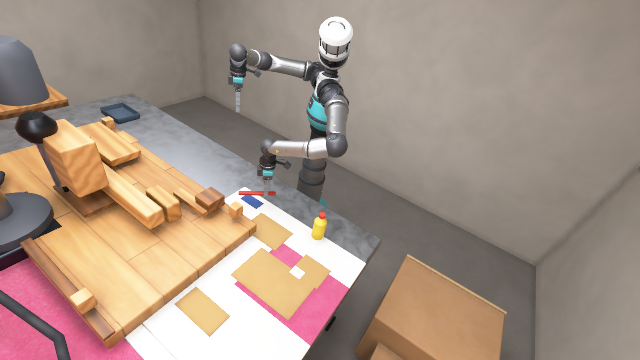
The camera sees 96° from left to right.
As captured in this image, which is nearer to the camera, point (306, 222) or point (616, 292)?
point (306, 222)

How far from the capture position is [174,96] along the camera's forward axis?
11.230 ft

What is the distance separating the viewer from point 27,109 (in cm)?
159.0

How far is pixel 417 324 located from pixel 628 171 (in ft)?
5.59

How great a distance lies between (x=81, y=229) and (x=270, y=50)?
242.2 cm

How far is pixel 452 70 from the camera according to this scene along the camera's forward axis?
2.10 metres

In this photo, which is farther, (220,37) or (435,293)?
(220,37)

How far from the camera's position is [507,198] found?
227.5 centimetres

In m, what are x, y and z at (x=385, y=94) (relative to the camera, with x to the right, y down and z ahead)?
(0.554, -0.723, 2.449)

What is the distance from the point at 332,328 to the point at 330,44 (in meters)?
1.50

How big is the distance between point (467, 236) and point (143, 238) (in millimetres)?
2450

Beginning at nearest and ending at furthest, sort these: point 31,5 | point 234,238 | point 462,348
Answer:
point 234,238 < point 462,348 < point 31,5

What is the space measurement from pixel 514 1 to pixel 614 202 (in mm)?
1400

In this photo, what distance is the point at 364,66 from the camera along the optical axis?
2.44 metres

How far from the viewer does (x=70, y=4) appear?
7.530ft

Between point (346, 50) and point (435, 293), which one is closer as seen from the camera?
point (346, 50)

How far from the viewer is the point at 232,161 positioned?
5.098 ft

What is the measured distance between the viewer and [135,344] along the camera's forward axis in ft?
2.63

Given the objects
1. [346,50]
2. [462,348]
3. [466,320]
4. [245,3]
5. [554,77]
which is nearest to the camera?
[346,50]

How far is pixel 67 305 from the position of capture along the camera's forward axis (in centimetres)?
85.1

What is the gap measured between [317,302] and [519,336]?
1.66m

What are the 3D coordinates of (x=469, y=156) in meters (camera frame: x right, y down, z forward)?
(1.183, -0.186, 2.294)

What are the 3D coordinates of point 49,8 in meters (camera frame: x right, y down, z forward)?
(-2.060, -1.306, 2.207)
